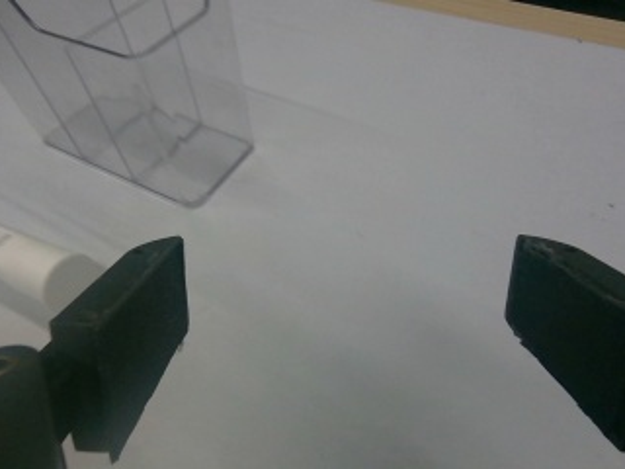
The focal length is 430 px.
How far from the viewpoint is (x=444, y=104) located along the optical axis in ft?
0.88

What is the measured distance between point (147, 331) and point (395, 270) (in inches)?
5.39

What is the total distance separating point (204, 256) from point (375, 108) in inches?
5.70

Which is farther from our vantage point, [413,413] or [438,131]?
[438,131]

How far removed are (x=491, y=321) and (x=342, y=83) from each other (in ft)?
0.61

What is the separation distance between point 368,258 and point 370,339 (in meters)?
0.04

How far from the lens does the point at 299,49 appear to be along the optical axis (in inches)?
12.47

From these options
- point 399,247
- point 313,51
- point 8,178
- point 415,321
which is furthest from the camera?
point 313,51

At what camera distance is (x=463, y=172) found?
0.762 ft

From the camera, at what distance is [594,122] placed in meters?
0.25

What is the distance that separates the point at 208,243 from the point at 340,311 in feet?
0.24

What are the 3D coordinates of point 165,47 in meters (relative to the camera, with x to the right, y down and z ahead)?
(-0.057, -0.072, 0.163)

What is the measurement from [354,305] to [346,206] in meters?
0.06

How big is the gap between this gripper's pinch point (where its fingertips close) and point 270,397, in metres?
0.08

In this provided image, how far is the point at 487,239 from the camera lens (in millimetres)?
206

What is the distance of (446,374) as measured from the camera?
0.17 meters

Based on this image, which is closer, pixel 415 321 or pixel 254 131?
pixel 415 321

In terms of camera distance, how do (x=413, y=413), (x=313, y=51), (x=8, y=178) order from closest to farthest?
1. (x=413, y=413)
2. (x=8, y=178)
3. (x=313, y=51)

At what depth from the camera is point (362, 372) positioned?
6.65 inches

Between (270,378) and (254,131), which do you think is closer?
(270,378)

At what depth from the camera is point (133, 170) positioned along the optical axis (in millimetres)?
225

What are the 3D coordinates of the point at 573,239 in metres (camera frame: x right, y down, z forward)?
(0.125, 0.002, 0.204)

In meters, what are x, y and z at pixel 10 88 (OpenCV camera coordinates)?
(-0.163, -0.078, 0.225)

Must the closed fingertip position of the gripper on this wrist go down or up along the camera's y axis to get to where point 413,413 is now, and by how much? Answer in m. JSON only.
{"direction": "down", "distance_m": 0.061}

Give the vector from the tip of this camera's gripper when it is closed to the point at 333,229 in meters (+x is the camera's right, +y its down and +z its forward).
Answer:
(0.003, -0.009, 0.100)

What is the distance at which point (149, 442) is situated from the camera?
0.15 meters

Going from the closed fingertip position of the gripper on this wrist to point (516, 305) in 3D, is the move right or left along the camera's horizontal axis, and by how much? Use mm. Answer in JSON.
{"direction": "right", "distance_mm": 37}
